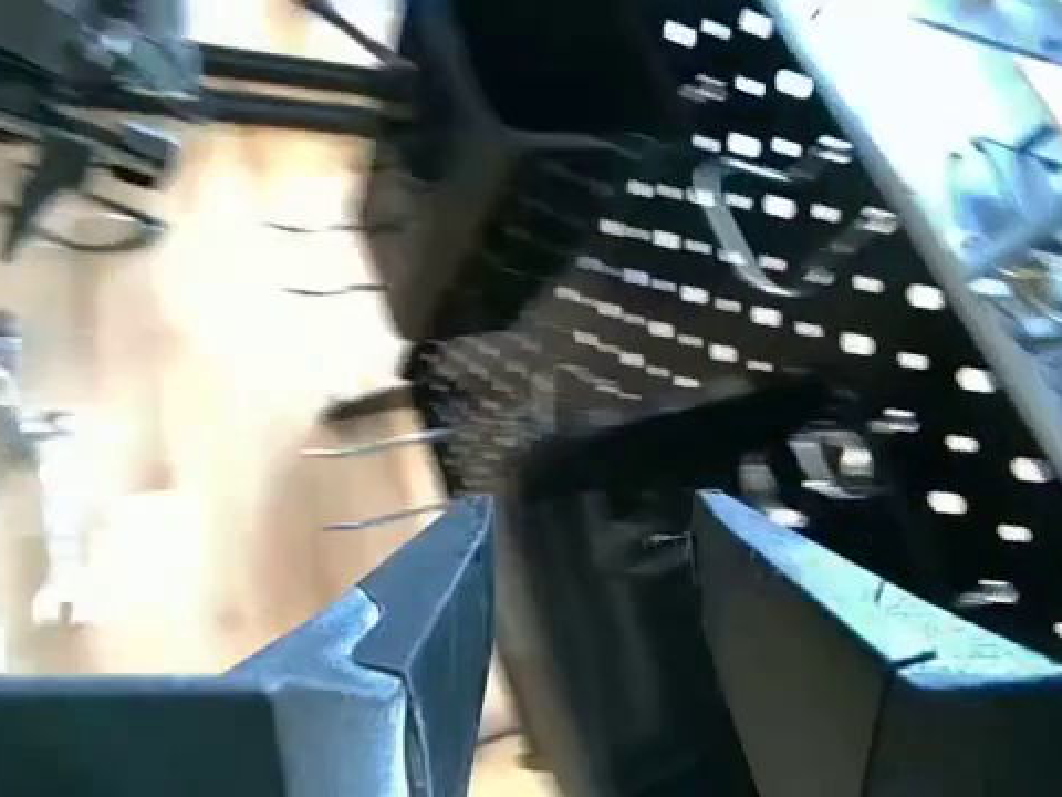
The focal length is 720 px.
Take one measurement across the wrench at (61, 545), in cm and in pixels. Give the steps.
Real span ≈ 13.9 cm
Opposite edges: (55, 412), (65, 622)
Span in the image = sqrt((65 - 55)^2 + (622 - 412)^2) = 210 px
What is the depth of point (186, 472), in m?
0.49
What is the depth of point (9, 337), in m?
0.48
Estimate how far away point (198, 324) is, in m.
0.54
